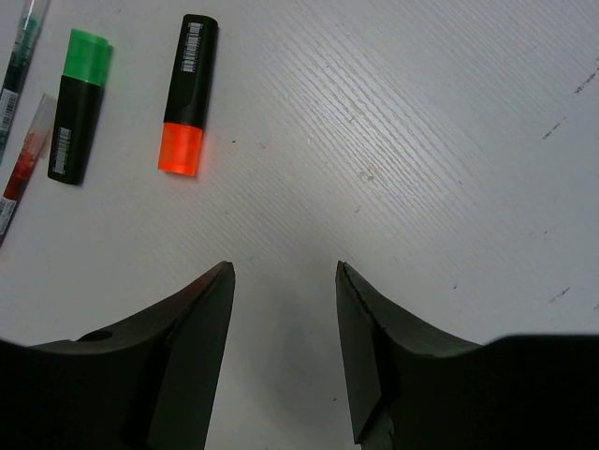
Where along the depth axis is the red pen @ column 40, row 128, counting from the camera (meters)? approx. 0.263 meters
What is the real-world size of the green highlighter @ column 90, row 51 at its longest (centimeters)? approx. 10.5 centimeters
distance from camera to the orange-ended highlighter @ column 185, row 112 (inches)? approx. 9.5 inches
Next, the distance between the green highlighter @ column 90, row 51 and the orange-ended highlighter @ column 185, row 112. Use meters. approx. 0.082 meters
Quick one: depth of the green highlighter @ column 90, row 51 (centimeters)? approx. 24.9 centimeters
